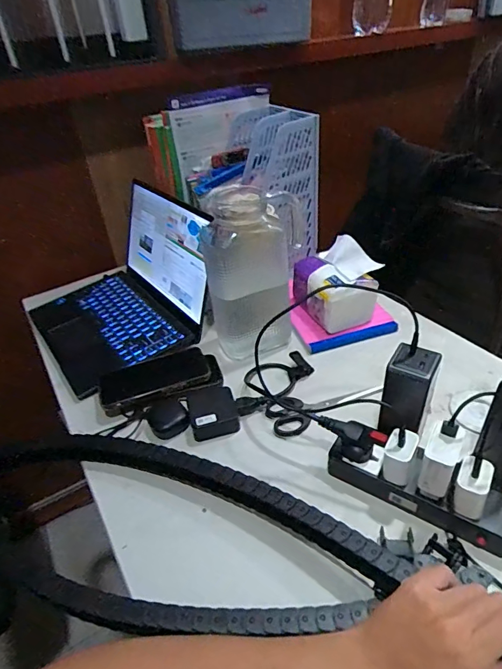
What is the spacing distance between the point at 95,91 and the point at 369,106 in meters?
0.807

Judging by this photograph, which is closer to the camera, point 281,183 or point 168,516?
point 168,516

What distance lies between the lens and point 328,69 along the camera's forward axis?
3.776 feet

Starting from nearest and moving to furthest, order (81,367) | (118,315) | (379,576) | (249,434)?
(379,576), (249,434), (81,367), (118,315)

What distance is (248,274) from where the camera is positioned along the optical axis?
628mm

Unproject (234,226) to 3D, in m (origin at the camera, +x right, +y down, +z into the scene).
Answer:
(-0.025, -0.161, 0.630)

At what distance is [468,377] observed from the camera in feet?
2.113

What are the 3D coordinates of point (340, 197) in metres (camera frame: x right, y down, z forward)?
(0.300, -0.460, 1.424)

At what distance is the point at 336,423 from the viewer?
1.591 feet

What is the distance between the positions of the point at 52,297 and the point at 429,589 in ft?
2.983

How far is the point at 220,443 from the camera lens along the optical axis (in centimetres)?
56.6

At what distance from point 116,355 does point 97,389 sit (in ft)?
0.224

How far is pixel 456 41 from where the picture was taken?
127.5cm

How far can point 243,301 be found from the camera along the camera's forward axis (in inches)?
25.57

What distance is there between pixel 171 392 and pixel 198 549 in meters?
0.236

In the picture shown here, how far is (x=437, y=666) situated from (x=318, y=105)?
125.8 cm

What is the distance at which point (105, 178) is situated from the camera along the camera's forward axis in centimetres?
103.3

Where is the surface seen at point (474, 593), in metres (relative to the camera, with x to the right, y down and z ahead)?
(0.172, 0.199, 0.325)

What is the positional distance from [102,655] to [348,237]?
0.666 m

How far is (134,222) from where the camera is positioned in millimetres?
934

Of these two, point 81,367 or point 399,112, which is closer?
point 81,367

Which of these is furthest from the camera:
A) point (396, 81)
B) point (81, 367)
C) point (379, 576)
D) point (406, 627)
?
point (396, 81)

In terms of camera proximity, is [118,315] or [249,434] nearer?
[249,434]
